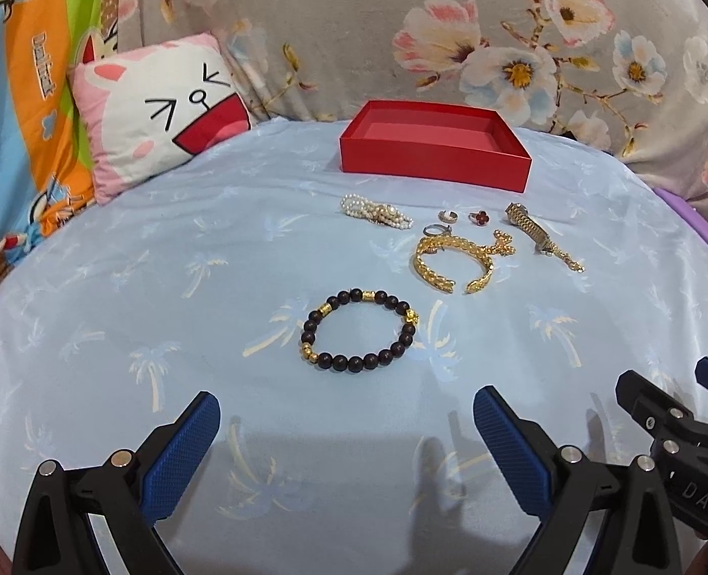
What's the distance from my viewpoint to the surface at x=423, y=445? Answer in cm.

Roughly 12.5 cm.

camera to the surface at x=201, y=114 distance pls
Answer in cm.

47.0 cm, roughly.

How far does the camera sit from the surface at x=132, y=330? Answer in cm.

Approximately 18.0 cm.

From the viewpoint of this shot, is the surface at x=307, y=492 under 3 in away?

no

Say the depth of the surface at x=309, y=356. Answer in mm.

About 163 mm from the camera.

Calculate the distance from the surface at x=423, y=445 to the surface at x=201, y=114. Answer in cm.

Looks like 61.6 cm.

